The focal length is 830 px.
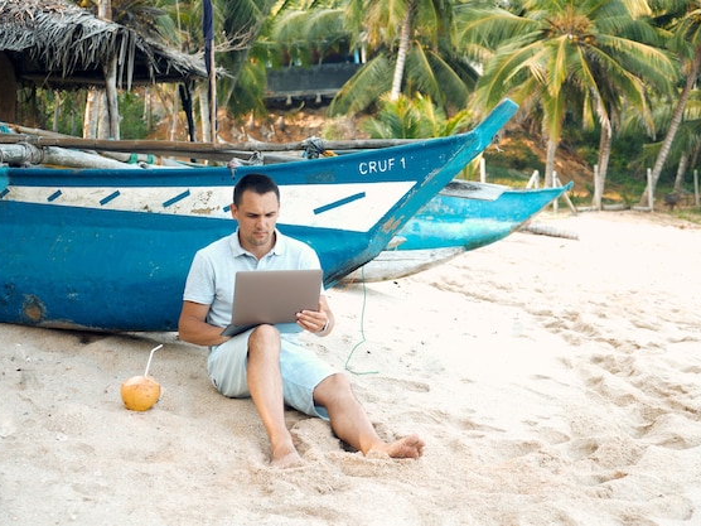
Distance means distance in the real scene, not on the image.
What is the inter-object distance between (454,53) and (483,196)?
1886 centimetres

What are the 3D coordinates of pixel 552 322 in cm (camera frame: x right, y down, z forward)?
(151, 44, 618)

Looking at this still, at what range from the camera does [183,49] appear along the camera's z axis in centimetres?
1896

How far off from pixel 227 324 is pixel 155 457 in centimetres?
70

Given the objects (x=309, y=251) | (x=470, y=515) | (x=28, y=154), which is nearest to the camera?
(x=470, y=515)

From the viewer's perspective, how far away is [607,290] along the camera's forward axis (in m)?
8.00

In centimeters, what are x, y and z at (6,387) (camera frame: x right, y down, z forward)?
(-141, 51, 341)

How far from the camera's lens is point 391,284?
744 centimetres

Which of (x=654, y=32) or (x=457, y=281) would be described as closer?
(x=457, y=281)

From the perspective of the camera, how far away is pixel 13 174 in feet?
13.7

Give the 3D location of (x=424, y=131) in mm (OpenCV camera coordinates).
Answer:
(1353, -2405, 15182)

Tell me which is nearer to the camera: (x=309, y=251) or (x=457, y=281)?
(x=309, y=251)

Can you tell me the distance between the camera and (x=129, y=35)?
27.0 ft

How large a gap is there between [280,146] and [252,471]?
2374 mm

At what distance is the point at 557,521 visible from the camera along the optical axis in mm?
2499

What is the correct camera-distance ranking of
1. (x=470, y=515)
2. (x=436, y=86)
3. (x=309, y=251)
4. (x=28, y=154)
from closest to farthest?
(x=470, y=515), (x=309, y=251), (x=28, y=154), (x=436, y=86)

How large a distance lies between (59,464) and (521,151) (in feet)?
86.1

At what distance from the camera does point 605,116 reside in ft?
64.0

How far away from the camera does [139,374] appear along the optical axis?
382cm

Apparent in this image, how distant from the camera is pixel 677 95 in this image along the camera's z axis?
22640 mm

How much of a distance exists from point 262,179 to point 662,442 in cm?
195

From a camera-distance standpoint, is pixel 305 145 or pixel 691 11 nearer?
pixel 305 145

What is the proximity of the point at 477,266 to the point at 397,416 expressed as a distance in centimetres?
577
